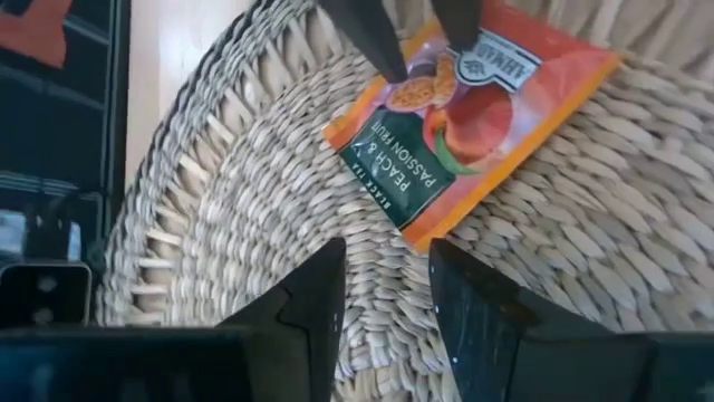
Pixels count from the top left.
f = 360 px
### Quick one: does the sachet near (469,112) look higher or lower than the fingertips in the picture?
higher

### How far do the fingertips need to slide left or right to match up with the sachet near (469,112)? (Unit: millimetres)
26 mm to the right

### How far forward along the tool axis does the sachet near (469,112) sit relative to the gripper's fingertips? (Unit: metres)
~0.024 m

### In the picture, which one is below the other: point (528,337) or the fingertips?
point (528,337)

